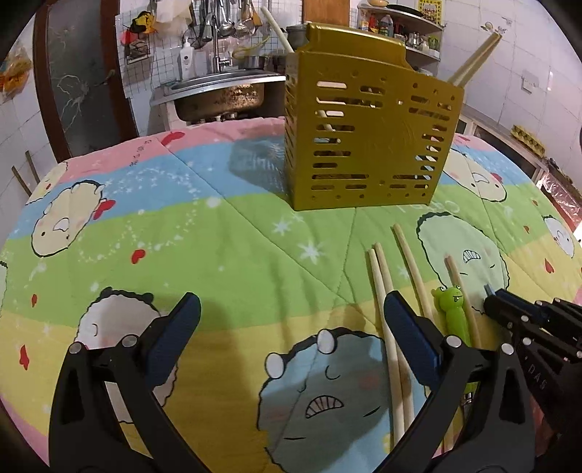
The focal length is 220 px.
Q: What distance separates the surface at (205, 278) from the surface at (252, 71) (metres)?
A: Estimated: 1.251 metres.
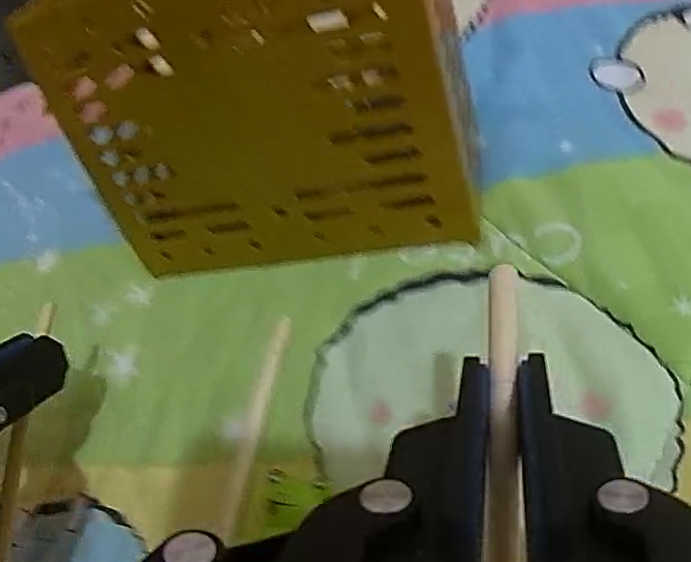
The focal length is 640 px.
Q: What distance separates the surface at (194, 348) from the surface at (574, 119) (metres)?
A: Estimated: 0.184 metres.
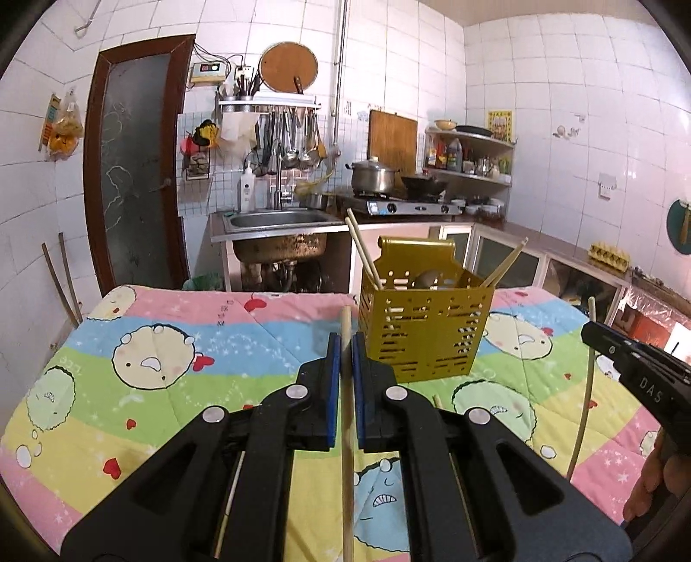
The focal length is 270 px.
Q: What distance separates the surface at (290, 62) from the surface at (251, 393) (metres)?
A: Estimated: 1.687 metres.
